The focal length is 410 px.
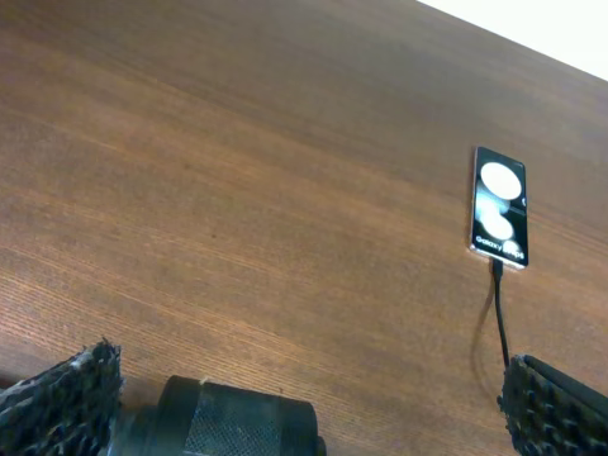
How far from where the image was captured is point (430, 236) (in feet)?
1.454

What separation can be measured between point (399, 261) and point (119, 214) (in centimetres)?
27.0

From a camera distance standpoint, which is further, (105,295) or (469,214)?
(469,214)

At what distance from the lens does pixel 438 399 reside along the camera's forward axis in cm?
35.3

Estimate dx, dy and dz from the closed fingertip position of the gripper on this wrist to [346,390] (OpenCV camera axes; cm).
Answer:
(3.3, 10.1, 24.4)

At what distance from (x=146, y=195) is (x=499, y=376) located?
0.372m

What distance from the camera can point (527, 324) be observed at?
1.356ft

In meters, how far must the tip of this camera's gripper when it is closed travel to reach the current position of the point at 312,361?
0.262

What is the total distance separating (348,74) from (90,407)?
1.780ft

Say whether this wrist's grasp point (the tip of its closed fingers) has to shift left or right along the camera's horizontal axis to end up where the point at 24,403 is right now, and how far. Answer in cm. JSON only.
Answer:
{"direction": "left", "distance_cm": 4.8}

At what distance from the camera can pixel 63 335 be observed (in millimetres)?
313

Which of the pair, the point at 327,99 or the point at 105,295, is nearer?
the point at 105,295

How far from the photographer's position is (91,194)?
14.85 inches

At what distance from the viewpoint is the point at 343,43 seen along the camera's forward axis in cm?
59.1

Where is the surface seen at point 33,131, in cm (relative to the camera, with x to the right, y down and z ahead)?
(-25.5, -9.2, 39.6)

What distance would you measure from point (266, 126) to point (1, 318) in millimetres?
303

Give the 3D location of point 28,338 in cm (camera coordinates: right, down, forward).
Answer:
(-20.1, 8.1, 30.6)

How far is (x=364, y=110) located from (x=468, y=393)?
1.140 ft

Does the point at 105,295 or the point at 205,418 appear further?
the point at 105,295

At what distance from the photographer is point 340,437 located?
31.9cm

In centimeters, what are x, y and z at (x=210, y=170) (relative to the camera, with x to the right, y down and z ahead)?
(-9.4, -5.8, 42.1)

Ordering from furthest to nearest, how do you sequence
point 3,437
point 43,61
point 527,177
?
point 527,177, point 43,61, point 3,437

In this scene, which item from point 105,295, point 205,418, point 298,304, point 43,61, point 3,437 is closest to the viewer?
point 3,437

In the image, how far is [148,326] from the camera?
33.1cm

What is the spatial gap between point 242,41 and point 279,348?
0.401 metres

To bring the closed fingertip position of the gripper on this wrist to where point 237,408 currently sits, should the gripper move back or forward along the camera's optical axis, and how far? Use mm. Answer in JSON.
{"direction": "forward", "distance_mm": 73}

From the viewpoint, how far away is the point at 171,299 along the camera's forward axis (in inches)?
13.60
